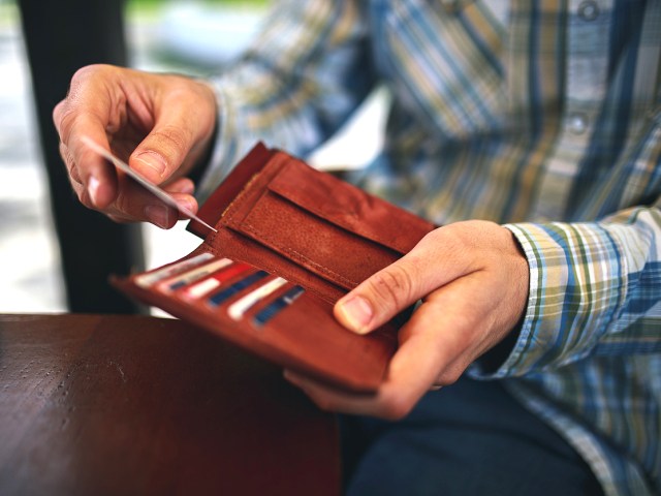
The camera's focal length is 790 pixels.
Operator: Is the white credit card located at (143, 181) located more distant from the camera compared to point (219, 104)?
Robot: No.
Operator: The wallet flap located at (349, 207) — depth?
Robot: About 0.406m.
Operator: I'd like the distance from the camera to the brown leather wallet located at (286, 268).
Robot: About 0.374m.
Operator: How far is the white credit card located at (143, 181) located from the brown leather wallet located at (286, 268)?
Robot: About 0.080m.
Operator: What distance separates point (144, 401) from the camera?
Robot: About 0.335m.
Operator: Distance of point (549, 27) relative to point (219, 104)?
Robot: About 0.209m.
Operator: What's the z-distance of point (607, 388) from the camera?
Robot: About 0.446m.
